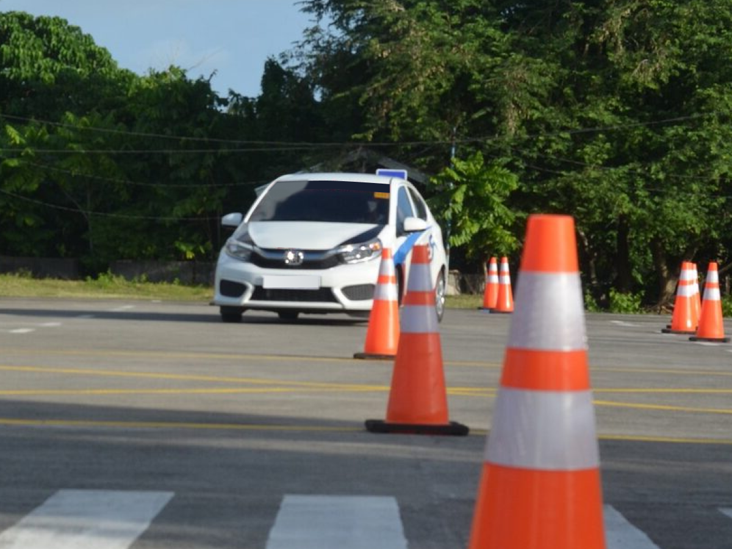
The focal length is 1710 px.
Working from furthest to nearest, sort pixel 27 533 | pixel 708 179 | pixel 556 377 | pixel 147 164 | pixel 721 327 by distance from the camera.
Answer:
pixel 147 164, pixel 708 179, pixel 721 327, pixel 27 533, pixel 556 377

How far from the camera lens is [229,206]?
54.9 m

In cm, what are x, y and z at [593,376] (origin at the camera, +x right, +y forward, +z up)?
(165, 1245, -74)

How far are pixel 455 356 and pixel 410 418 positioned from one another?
6.11 metres

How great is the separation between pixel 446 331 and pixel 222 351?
5.40 metres

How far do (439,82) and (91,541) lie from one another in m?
40.5

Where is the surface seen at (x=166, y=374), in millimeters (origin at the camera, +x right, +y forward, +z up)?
(-1349, 11504, -678)

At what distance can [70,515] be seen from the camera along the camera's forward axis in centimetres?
559

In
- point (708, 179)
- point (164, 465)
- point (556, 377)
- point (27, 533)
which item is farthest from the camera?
point (708, 179)

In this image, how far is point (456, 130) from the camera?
152 ft

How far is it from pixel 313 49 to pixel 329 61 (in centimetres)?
118

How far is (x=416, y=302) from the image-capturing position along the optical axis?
867cm

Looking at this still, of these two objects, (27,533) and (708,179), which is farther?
(708,179)

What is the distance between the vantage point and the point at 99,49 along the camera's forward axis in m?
71.8

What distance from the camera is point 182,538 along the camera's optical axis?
5239mm

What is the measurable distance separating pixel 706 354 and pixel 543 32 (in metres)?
32.3

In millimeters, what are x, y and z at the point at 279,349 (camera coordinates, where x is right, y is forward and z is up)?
(-729, 14401, -636)

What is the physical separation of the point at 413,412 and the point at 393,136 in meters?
38.0

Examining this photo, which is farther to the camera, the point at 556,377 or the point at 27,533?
the point at 27,533

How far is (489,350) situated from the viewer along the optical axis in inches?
605

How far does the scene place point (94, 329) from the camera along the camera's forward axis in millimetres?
17225

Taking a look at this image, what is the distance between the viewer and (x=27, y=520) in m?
5.49

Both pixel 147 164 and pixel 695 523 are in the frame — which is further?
pixel 147 164
